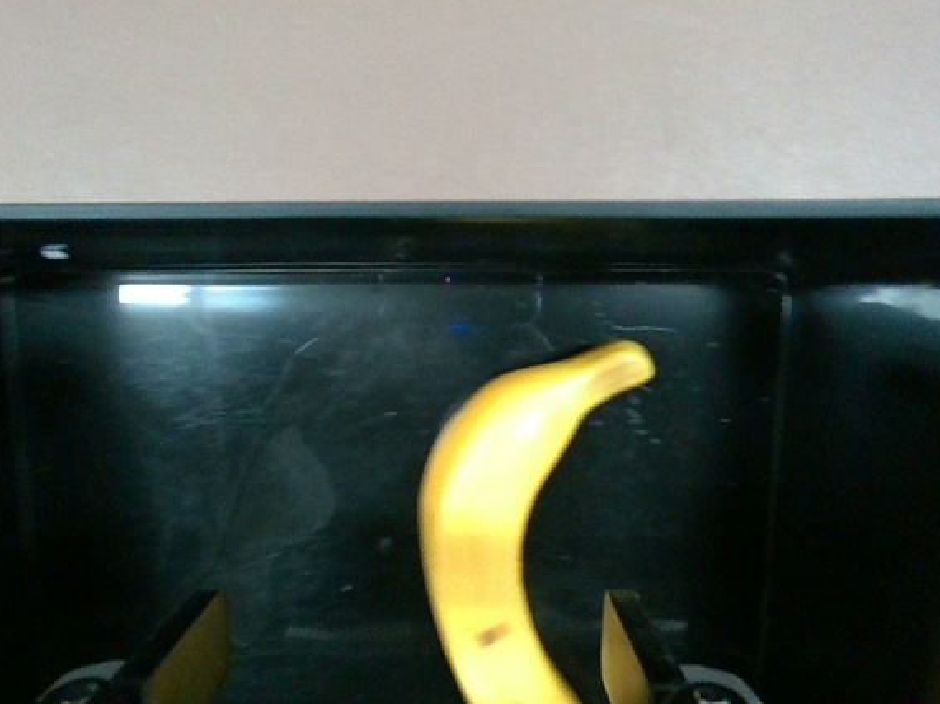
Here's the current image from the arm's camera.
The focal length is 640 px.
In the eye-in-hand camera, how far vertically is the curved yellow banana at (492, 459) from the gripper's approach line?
up by 3 cm
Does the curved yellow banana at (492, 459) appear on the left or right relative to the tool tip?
right
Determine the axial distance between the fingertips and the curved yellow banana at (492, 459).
5 cm
